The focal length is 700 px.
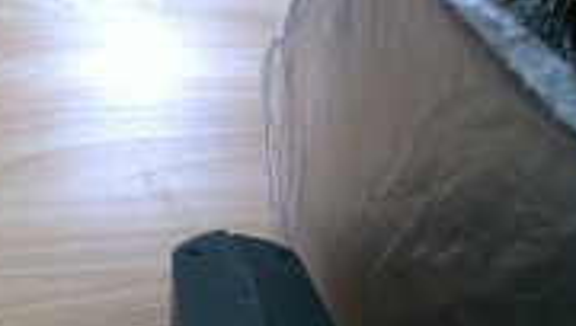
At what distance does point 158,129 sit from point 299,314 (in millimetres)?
206

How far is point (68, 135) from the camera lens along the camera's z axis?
26.9 cm

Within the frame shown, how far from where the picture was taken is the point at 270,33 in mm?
360

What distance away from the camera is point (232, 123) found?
30.1cm

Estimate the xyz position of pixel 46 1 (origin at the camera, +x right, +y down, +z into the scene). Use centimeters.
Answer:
(-11.7, -7.8, 33.3)

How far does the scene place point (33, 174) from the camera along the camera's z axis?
0.249 metres

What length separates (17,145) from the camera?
0.258 m

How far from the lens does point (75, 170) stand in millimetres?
256

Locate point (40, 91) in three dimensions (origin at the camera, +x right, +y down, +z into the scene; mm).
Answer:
(-104, -31, 284)

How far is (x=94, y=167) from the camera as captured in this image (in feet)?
0.854

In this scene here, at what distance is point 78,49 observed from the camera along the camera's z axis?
311 mm

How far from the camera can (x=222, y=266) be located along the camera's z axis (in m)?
0.104

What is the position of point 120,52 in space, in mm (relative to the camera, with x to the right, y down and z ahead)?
(-77, -50, 318)
